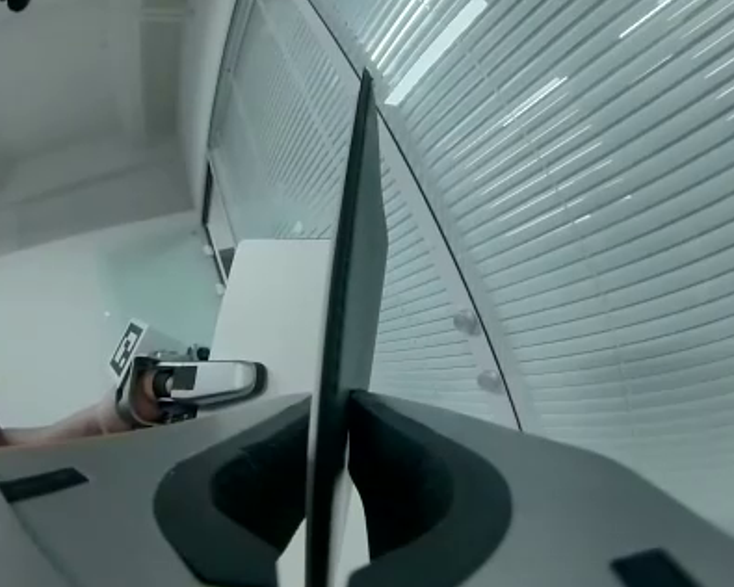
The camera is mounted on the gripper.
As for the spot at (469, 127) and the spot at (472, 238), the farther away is the spot at (472, 238).
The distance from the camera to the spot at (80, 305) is 157.2 cm.
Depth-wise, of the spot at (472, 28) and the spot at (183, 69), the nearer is the spot at (472, 28).
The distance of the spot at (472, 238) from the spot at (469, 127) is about 17.5 cm.
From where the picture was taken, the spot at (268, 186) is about 94.4 cm away.
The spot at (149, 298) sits 182.4 cm from the camera.
